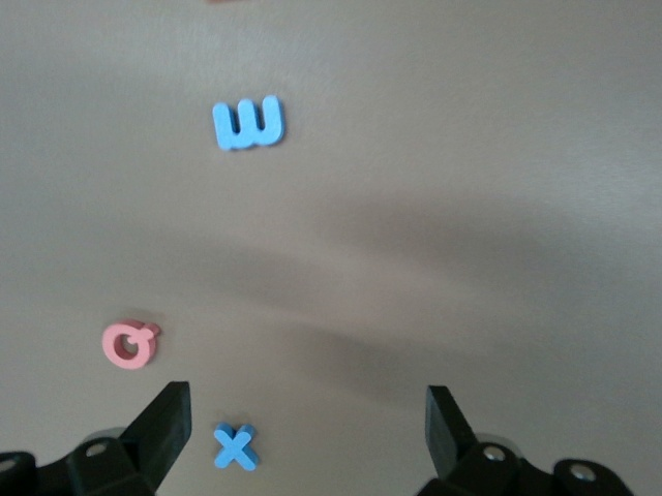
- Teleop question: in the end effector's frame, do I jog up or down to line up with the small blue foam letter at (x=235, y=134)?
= up
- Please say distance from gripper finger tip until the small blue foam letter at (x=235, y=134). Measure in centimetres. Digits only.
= 14.4
